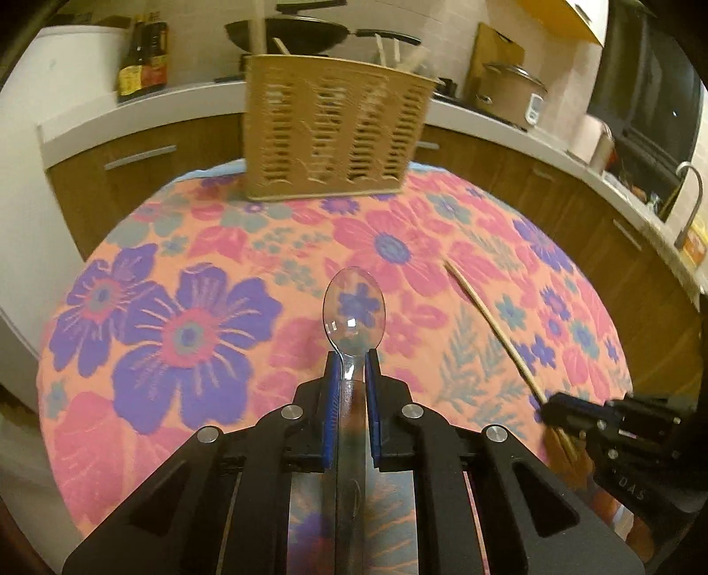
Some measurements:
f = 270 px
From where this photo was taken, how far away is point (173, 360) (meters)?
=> 0.131 m.
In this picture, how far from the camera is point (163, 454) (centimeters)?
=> 9.5 cm.
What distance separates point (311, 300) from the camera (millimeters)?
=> 180 mm.
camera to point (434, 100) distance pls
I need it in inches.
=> 15.6 in.
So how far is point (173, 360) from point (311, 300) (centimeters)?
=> 9.9 cm.
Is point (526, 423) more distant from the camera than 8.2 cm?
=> Yes.
